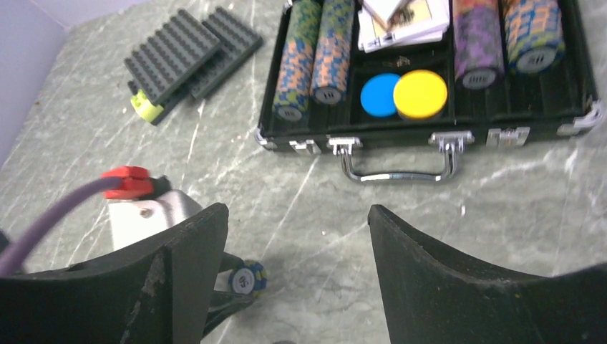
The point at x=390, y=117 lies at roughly 319 millimeters from the camera.
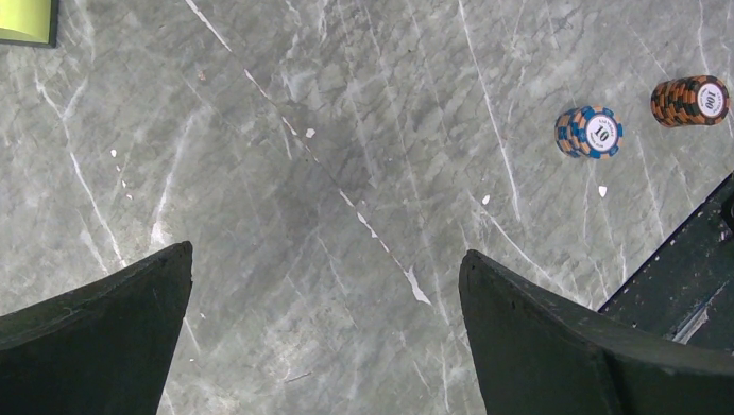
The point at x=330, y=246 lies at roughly 322 millimeters from the camera.
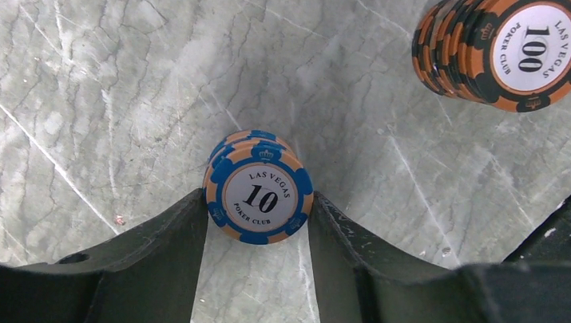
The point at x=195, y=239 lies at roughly 120 millimeters from the camera.
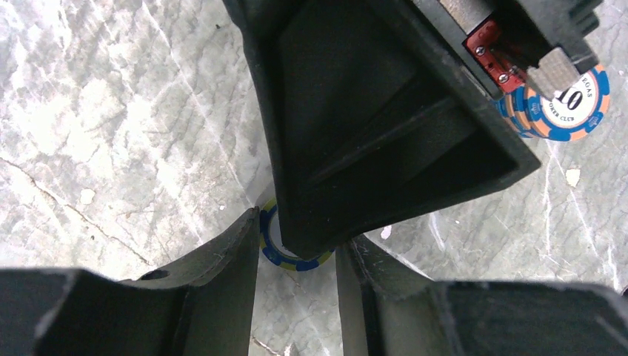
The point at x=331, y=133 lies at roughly 80 millimeters from the camera.
